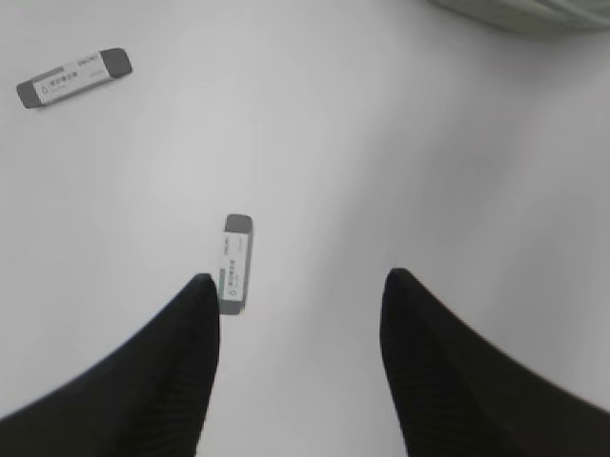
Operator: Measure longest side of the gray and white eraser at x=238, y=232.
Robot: 0.065m
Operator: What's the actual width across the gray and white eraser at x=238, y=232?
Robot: 0.018m
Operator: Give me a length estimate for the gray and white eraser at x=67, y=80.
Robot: 0.065m
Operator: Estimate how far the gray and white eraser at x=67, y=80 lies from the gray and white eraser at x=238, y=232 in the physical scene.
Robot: 0.130m
